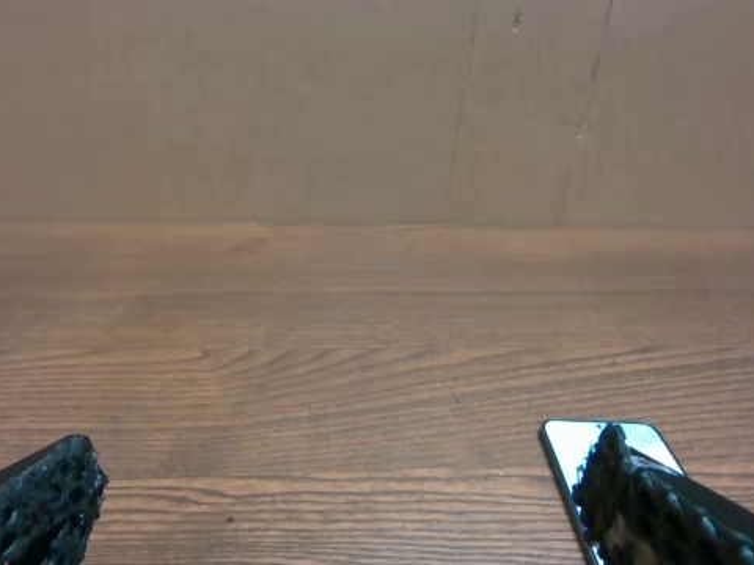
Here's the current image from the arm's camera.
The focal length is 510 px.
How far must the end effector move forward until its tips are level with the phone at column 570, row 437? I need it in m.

Close to 0.176 m.

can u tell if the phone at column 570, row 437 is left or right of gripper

For the phone at column 570, row 437, it's right.

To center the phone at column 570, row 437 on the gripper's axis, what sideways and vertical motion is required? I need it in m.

Move 0.141 m right and 0.157 m down.

